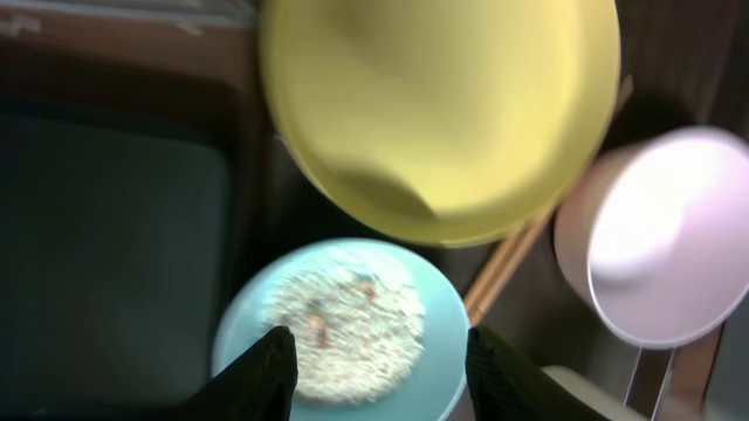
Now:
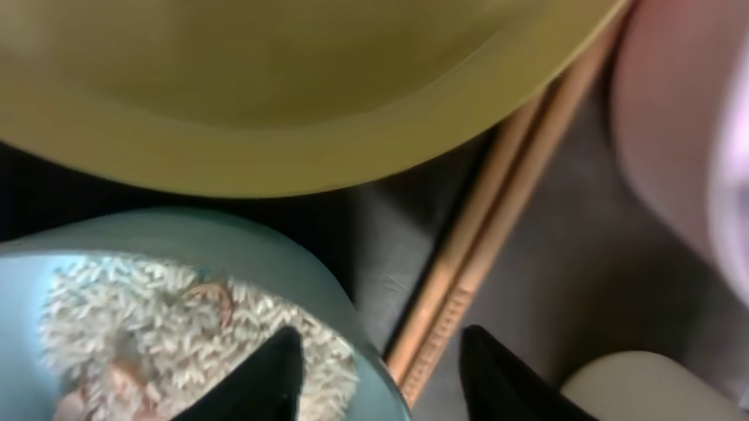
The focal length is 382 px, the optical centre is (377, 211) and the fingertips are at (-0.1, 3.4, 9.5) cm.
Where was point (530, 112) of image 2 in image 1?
[516, 236]
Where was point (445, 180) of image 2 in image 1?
[476, 256]
